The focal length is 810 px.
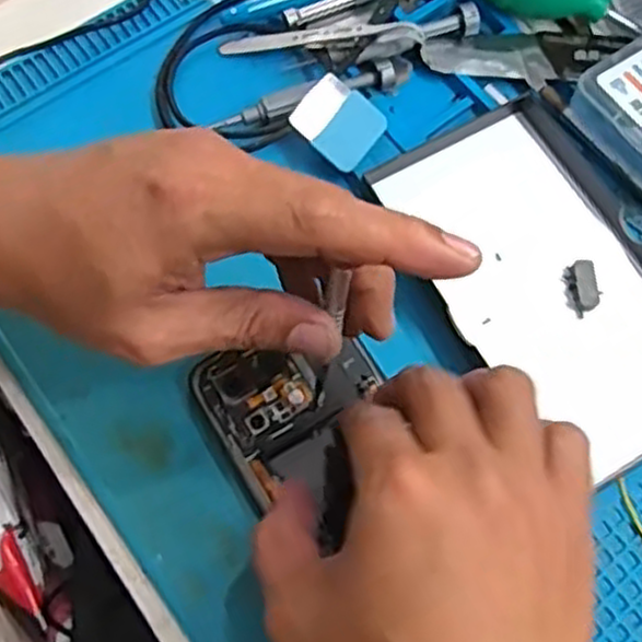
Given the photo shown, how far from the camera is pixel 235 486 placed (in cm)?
36.3

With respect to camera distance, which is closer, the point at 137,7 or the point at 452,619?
the point at 452,619

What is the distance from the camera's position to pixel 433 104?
16.89 inches

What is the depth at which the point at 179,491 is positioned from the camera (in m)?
0.36

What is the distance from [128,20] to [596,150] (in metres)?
0.27

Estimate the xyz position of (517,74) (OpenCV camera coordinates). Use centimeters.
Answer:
(10.7, -13.4, 42.7)

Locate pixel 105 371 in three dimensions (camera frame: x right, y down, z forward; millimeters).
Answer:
(-100, 22, 381)

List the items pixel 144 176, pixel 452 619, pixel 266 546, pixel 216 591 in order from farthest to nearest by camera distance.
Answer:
pixel 216 591
pixel 266 546
pixel 144 176
pixel 452 619

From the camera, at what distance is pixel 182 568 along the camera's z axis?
13.98 inches

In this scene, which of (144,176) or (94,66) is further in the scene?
(94,66)

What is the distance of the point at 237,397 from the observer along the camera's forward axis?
369 millimetres

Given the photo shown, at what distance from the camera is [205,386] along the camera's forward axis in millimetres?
371

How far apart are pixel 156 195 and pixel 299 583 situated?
13.4 centimetres

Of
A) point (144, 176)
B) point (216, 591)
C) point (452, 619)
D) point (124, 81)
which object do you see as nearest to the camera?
point (452, 619)

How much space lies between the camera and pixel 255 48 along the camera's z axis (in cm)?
42.8

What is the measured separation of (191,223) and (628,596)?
0.25 metres

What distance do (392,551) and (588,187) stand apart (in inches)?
9.84

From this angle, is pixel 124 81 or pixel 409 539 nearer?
pixel 409 539

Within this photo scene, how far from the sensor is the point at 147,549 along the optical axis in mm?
357

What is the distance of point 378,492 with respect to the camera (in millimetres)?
250

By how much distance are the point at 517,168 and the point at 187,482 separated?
22.0 cm

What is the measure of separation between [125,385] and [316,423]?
0.294 feet

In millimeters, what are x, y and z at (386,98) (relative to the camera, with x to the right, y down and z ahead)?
(35, -119, 422)
